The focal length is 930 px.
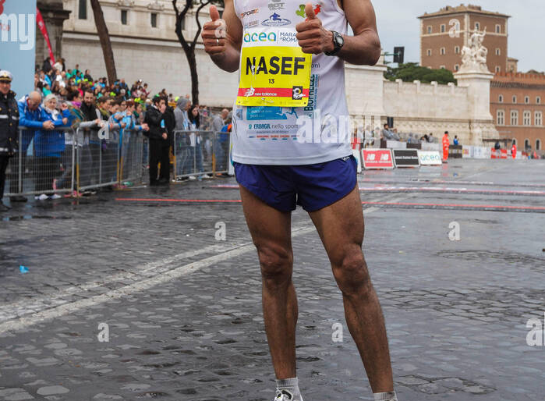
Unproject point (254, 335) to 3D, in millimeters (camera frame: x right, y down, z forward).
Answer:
(-90, 690, 4812)

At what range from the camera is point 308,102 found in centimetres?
311

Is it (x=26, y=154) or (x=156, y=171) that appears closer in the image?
(x=26, y=154)

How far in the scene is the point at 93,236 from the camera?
363 inches

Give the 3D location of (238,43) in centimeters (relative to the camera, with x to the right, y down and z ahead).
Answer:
(-12, -58, 342)

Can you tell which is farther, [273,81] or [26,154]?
[26,154]

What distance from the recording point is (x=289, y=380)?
10.9ft

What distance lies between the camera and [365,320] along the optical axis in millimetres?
3172

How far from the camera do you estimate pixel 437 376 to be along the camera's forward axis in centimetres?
398

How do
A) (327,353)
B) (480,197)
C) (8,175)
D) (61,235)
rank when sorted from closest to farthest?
(327,353) → (61,235) → (8,175) → (480,197)

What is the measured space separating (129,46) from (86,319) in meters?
50.0

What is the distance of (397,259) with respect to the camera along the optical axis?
26.0ft

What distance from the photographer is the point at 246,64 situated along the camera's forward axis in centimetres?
317

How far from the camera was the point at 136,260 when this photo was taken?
7568 millimetres

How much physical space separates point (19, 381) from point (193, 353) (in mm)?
829

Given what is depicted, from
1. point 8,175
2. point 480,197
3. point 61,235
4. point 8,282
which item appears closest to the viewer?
point 8,282

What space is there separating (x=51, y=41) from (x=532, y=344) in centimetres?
3932

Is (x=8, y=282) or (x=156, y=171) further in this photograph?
(x=156, y=171)

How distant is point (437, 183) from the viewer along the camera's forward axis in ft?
70.8

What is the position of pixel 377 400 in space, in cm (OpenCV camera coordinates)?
(35, 67, 313)

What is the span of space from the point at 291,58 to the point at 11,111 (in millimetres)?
9670

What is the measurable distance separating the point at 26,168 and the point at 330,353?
992 cm

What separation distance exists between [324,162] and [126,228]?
724 cm
